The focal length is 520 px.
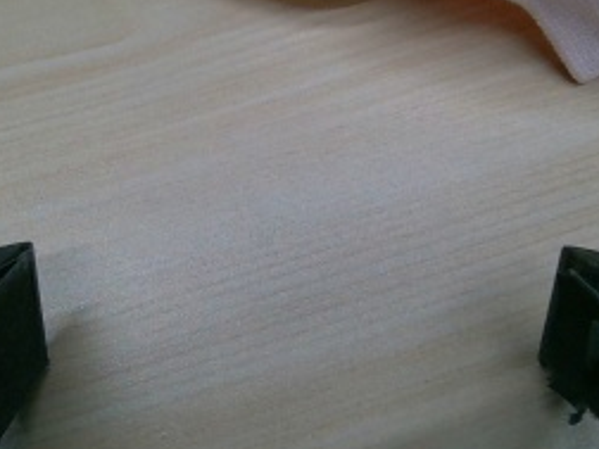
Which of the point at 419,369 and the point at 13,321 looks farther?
the point at 419,369

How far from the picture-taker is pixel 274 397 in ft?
0.316

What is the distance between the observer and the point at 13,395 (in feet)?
0.243

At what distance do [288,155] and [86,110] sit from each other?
5.1 centimetres

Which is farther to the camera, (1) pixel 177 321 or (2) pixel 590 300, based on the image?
(1) pixel 177 321

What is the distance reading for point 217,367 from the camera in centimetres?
9.8

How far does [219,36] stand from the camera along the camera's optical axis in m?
0.135

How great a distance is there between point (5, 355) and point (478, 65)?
12.5 cm

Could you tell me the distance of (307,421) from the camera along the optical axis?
0.312 feet

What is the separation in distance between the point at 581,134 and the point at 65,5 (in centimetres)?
13.6

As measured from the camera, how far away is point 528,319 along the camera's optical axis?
0.351ft

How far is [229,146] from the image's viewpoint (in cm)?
12.0

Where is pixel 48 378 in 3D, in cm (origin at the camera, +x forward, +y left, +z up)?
(9.4, 4.8, -3.0)

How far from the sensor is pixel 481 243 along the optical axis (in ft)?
0.372

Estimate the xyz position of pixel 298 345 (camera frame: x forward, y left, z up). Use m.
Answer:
(0.101, 0.000, -0.024)

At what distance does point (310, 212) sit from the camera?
0.114m

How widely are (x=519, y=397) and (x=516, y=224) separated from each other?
3.7 cm

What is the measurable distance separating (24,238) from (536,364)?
108 mm

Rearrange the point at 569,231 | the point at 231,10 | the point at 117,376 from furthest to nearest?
the point at 231,10 > the point at 569,231 > the point at 117,376

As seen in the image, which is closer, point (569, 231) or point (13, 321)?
point (13, 321)

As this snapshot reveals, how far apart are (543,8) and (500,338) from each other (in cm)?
8.6

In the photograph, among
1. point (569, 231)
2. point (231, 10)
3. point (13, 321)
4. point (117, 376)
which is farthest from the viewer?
point (231, 10)

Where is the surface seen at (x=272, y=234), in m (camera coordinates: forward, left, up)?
(0.111, 0.006, -0.002)
